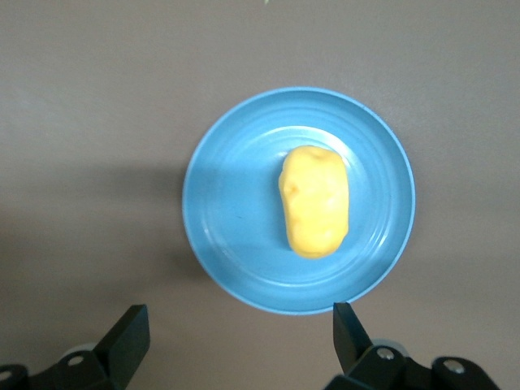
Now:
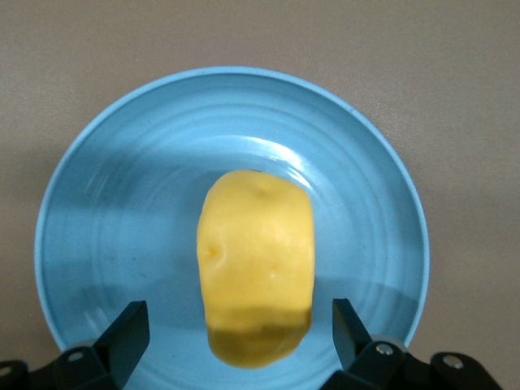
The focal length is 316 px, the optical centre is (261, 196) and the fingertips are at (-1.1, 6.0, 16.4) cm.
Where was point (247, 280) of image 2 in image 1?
[314, 203]
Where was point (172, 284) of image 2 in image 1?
[259, 220]
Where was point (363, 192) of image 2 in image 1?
[373, 156]
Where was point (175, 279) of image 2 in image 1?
[259, 218]
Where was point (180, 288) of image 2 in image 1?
[264, 222]
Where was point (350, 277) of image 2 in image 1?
[368, 210]
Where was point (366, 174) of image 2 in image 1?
[374, 144]
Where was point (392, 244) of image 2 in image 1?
[392, 187]
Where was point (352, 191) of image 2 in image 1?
[366, 156]
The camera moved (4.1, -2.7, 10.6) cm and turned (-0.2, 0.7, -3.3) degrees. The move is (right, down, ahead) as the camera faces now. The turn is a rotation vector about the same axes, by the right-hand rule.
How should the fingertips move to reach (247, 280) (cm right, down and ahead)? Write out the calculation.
Match in image 1: (314, 203)
Lens distortion: small
Without the rotation = (314, 203) rotated by (0.2, -0.7, 3.3) degrees = (310, 205)
Disparity in y = 205 - 280 = -75 px
Pixels from centre = 205 - 196 = 9 px
Depth = (focal length * move down - pixels from centre * move ahead) / disparity = (316 * (-2.7) - 9 * 10.6) / (-75) = (-853.2 - 95.4) / (-75) = -948.6 / (-75) = 12.6 cm
Right of the camera = (x - centre x) * depth / focal length = (247 - 261) * 12.6 / 316 = -0.6 cm
Down from the camera = (y - centre y) * depth / focal length = (280 - 196) * 12.6 / 316 = 3.3 cm
Offset = (right, down, depth) - fingertips = (-0.6, 3.3, 12.6) - (-1.1, 6.0, 16.4) = (0.5, -2.7, -3.8) cm
Between the fingers? no
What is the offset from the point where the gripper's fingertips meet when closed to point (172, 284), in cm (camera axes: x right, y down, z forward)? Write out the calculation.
Match in image 1: (259, 220)
Lens distortion: small
Without the rotation = (259, 220) rotated by (0.2, -0.7, 3.3) degrees = (254, 219)
Disparity in x = 254 - 172 = 82 px
Pixels from centre = 254 - 261 = -7 px
Depth = (focal length * move right - pixels from centre * move ahead) / disparity = (316 * 4.1 - (-7) * 10.6) / 82 = (1295.6 - (-74.2)) / 82 = 1369.8 / 82 = 16.7 cm
Right of the camera = (x - centre x) * depth / focal length = (172 - 261) * 16.7 / 316 = -4.7 cm
Down from the camera = (y - centre y) * depth / focal length = (284 - 196) * 16.7 / 316 = 4.7 cm
Offset = (right, down, depth) - fingertips = (-4.7, 4.7, 16.7) - (-1.1, 6.0, 16.4) = (-3.6, -1.3, 0.3) cm
Between the fingers? maybe
